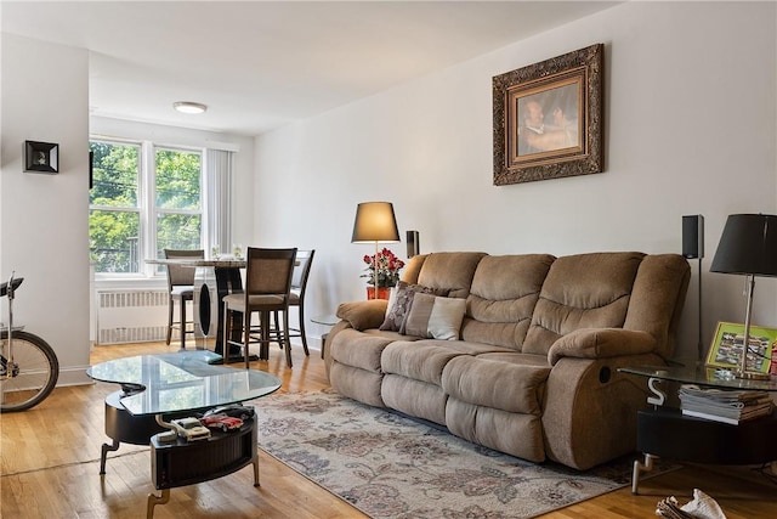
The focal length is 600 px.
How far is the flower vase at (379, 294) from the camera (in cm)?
502.3
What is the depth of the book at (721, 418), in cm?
248.9
